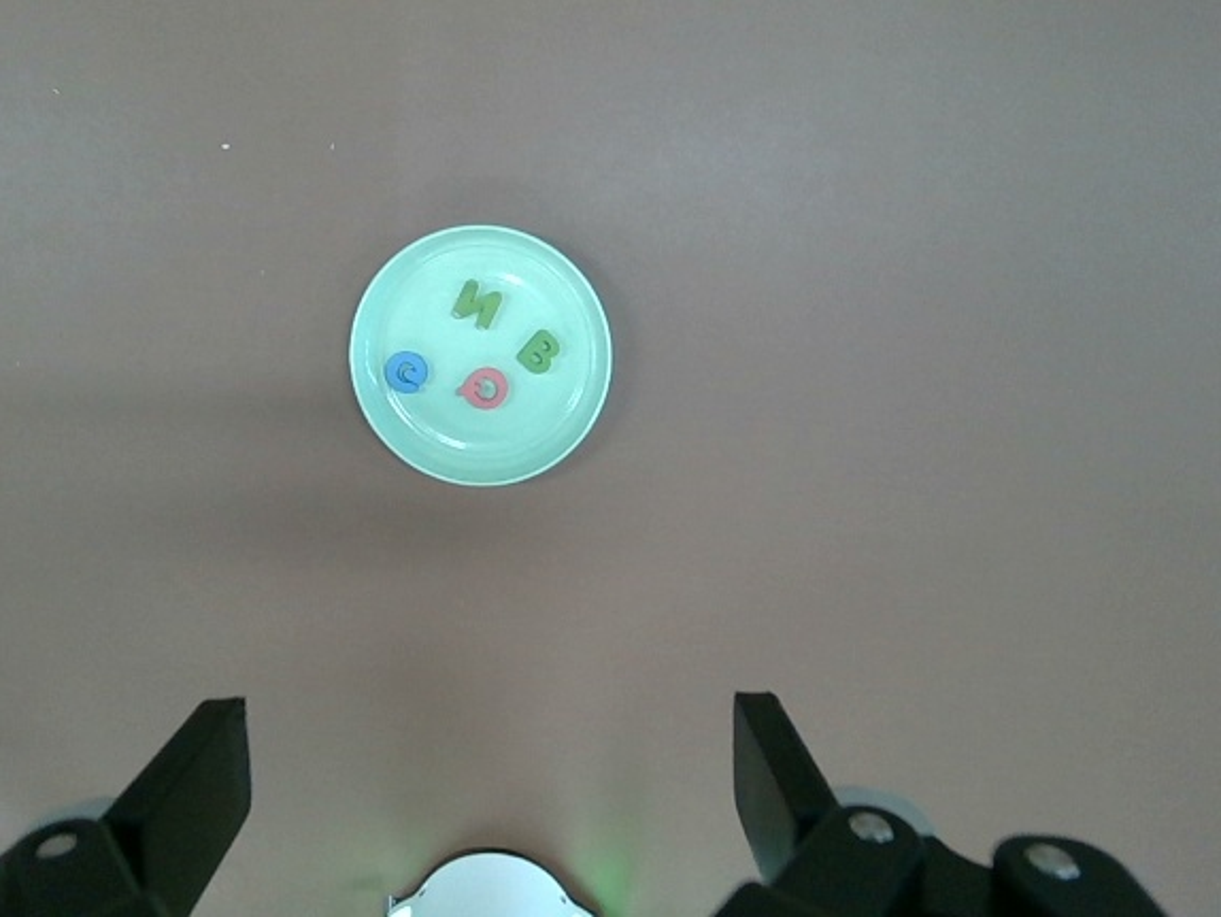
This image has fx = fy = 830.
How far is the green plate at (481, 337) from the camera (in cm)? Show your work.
Physical size ≈ 20.0 cm
Opposite edges: (349, 356), (611, 356)
Apparent size = 611 - 349 = 262 px
Depth = focal length · physical size / apparent size = 830 · 20.0 / 262 = 63.4 cm
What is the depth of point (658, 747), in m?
0.703
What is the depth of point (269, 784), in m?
0.718
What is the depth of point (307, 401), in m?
0.657
